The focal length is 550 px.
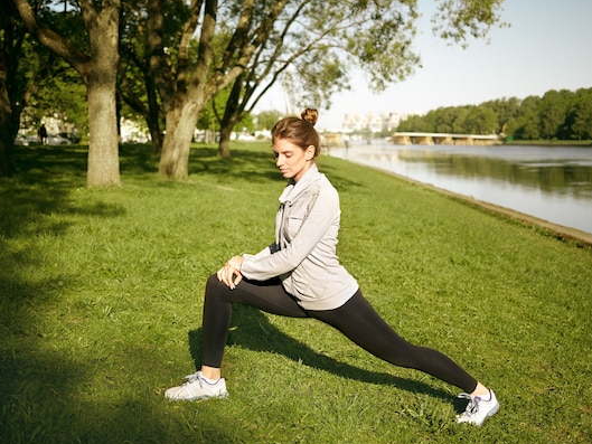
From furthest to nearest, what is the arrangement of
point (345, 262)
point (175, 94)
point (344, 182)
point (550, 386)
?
1. point (344, 182)
2. point (175, 94)
3. point (345, 262)
4. point (550, 386)

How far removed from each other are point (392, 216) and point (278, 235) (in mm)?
11119

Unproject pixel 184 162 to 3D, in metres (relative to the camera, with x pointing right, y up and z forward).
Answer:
(-3.62, 1.92, 17.66)

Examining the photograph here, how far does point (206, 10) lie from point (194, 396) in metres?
15.8

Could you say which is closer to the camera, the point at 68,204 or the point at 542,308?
the point at 542,308

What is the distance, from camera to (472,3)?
630 inches

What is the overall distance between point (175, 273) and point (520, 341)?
3997 millimetres

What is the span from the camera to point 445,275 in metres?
8.34

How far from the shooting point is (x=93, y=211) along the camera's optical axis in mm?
10291

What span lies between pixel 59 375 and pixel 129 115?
56749 mm

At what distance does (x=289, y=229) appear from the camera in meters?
3.40

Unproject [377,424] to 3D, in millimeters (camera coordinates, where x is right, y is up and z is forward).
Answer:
(547, -1358, 3690)

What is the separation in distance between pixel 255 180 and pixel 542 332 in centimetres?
1691

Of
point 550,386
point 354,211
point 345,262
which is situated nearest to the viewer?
point 550,386

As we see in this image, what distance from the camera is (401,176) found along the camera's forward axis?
3853cm

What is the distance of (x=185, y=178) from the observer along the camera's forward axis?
17.8 metres

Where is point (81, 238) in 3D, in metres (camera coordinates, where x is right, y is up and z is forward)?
(-3.13, -0.24, 7.90)

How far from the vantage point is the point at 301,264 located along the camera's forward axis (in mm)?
3419

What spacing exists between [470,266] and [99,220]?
6.32 m

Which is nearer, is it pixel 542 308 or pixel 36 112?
pixel 542 308

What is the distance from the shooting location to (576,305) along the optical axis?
23.9 ft

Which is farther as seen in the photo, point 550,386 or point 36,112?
point 36,112

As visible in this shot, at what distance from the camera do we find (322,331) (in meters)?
5.50
